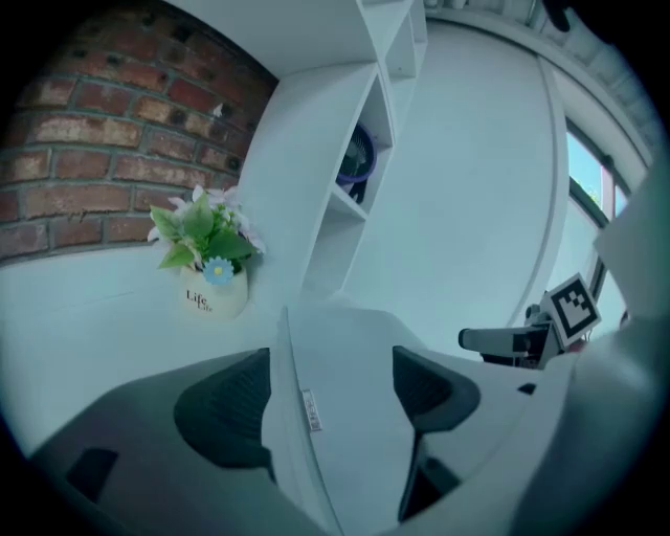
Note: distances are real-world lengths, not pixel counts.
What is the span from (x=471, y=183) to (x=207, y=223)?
30.71 inches

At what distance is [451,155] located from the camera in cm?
45.4

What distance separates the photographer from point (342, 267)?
1.659 ft

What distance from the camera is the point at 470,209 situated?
0.453 meters

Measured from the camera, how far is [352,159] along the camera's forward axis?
310 millimetres

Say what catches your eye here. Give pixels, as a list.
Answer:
- flat panel (351, 420)

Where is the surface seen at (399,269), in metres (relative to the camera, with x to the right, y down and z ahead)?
(0.245, 0.004, 0.570)

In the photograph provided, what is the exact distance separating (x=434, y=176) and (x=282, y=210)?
1.915ft

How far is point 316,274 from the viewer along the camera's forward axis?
0.545 metres

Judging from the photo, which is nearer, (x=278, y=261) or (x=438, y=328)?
(x=278, y=261)

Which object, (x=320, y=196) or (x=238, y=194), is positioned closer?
(x=320, y=196)

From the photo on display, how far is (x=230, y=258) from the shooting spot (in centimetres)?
17.8

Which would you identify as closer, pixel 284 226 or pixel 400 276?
pixel 284 226

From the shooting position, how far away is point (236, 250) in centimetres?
18.0

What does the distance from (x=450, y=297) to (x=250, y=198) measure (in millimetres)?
684

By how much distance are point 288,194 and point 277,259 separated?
11.1 cm

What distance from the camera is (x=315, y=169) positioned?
217 millimetres

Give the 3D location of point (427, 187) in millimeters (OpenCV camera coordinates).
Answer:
(349, -303, 504)
